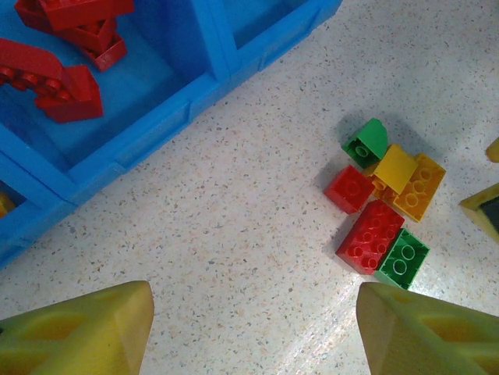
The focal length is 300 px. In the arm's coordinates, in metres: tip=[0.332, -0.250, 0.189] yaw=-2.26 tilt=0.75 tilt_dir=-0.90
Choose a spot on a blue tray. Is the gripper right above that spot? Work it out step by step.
Blue tray: at (195, 94)
Going straight down, the gripper lands at: (215, 278)
Error right in the image ≈ -0.024 m
Error up in the image ≈ 0.138 m
Image right, in the arm's axes = (cos(yaw), sin(yaw)) = (cos(-2.26), sin(-2.26)) = (-0.636, -0.772)
Image up, in the arm's axes = (-sin(yaw), cos(yaw)) = (0.772, -0.636)
Move = error right × image right + error up × image up = -0.024 × (-0.636, -0.772) + 0.138 × (0.772, -0.636) = (0.122, -0.069) m
Target = tip + move = (0.332, -0.250) + (0.122, -0.069) = (0.454, -0.319) m
Distance to move = √(0.122² + (-0.069)²) = 0.140 m
Lined up (within 0.02 m)? 0.140 ≥ 0.02, so no
